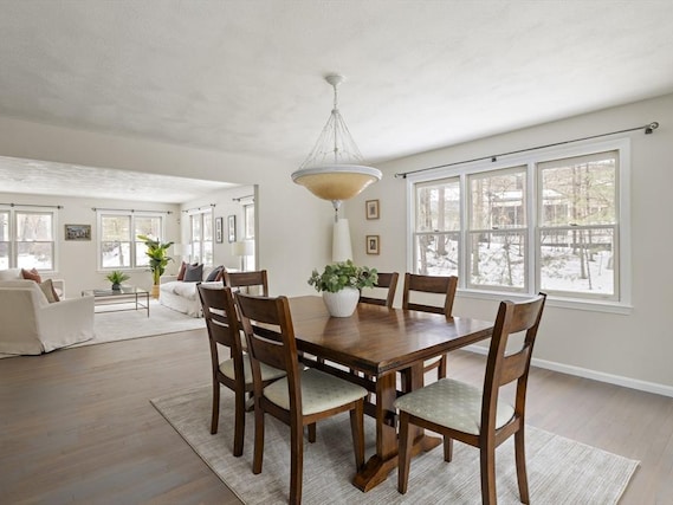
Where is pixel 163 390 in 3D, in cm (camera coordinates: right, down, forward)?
(-147, 117, 314)

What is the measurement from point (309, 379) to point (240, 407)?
450mm

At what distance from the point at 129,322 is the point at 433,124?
5308mm

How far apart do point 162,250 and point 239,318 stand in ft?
24.4

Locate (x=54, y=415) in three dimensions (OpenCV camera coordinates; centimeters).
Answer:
(-205, 118, 266)

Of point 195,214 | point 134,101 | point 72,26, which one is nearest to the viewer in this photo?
point 72,26

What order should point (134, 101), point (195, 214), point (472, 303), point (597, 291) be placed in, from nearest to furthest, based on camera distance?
point (134, 101), point (597, 291), point (472, 303), point (195, 214)

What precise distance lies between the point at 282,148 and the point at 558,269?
333 cm

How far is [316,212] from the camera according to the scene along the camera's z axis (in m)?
5.76

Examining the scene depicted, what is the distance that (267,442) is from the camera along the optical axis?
2.33 meters

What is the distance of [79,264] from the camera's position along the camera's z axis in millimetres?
8379

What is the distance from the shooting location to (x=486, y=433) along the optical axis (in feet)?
5.18

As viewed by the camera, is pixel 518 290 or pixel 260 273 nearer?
pixel 260 273

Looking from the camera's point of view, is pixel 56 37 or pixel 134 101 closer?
pixel 56 37

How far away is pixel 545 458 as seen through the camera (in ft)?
7.29

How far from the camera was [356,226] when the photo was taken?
586 centimetres

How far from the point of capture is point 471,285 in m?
4.55

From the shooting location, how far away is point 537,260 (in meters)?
3.97

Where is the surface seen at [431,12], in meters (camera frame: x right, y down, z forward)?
(0.49, -1.24, 1.97)

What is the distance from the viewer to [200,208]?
8883 mm

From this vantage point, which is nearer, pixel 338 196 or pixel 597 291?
pixel 338 196

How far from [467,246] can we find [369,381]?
2.86 metres

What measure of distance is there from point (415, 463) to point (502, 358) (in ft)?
3.15
